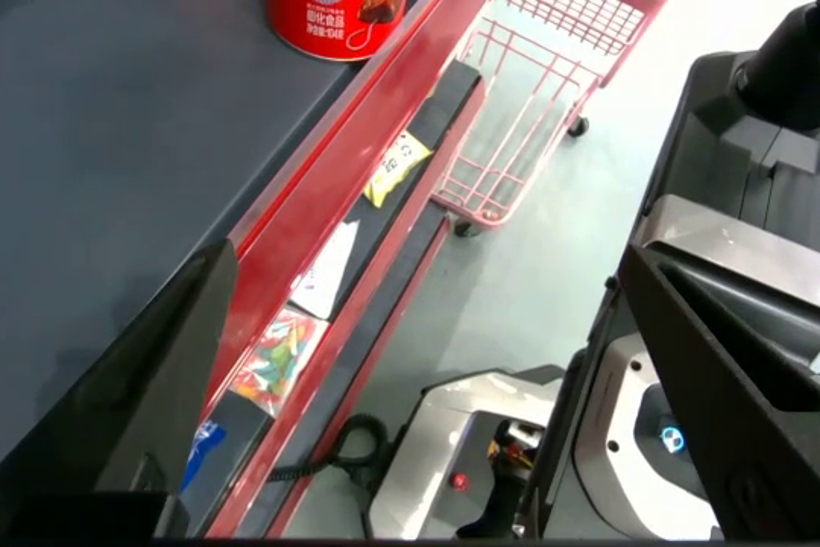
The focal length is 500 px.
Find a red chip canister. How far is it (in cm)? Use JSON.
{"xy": [339, 29], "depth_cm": 22.2}
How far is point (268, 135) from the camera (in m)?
0.209
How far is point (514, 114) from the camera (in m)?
1.450
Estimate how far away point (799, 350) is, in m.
0.366
